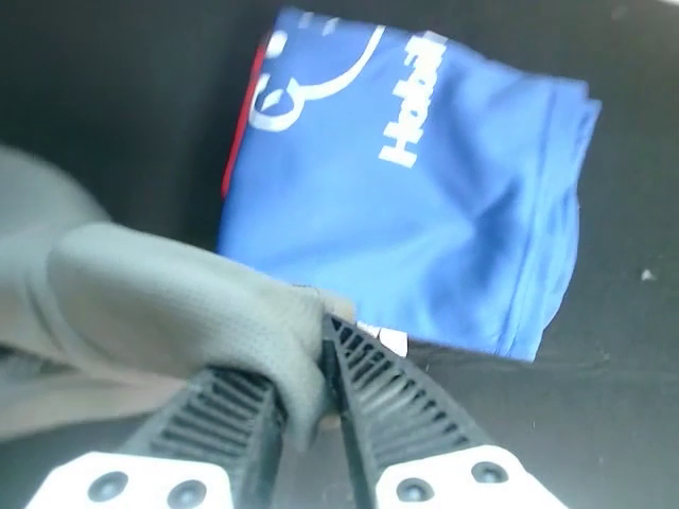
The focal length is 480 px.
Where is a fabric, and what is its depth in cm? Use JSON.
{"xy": [401, 180], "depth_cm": 24.8}
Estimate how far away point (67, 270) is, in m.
0.113
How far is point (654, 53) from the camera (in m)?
0.358
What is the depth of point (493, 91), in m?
0.251
